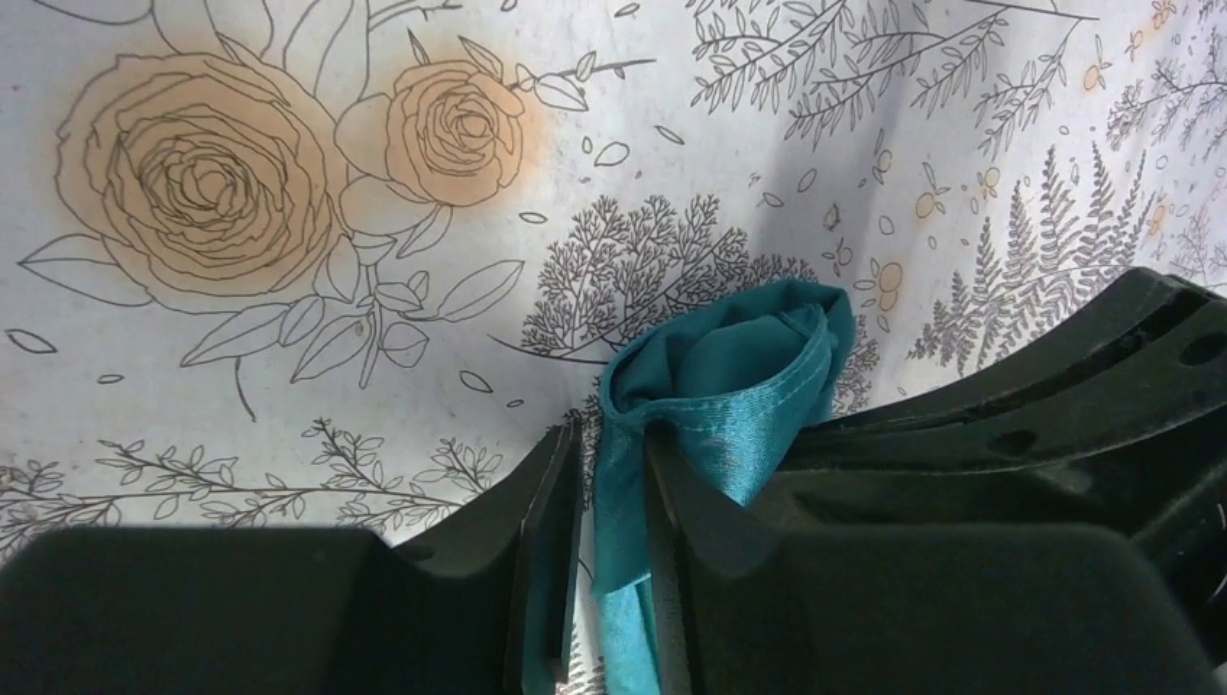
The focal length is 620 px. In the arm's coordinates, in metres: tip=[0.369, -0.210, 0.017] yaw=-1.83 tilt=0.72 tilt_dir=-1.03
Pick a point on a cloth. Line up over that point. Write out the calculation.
Cloth: at (729, 372)
Where the gripper would land: (607, 432)
Gap right in the image ≈ 0.018 m
Gap up in the image ≈ 0.019 m
Image right, in the arm's axes = (cos(yaw), sin(yaw)) = (cos(-1.83), sin(-1.83)) = (-0.256, -0.967)
Image up, in the arm's axes = (-sin(yaw), cos(yaw)) = (0.967, -0.256)
Move = gap right * image right + gap up * image up = 0.018 * (-0.256, -0.967) + 0.019 * (0.967, -0.256) = (0.014, -0.022) m
Goal = tip + move = (0.369, -0.210) + (0.014, -0.022) = (0.383, -0.232) m
Length of the move = sqrt(0.014^2 + (-0.022)^2) = 0.026 m
Lined up already (within 0.02 m)? 0.026 >= 0.02, so no
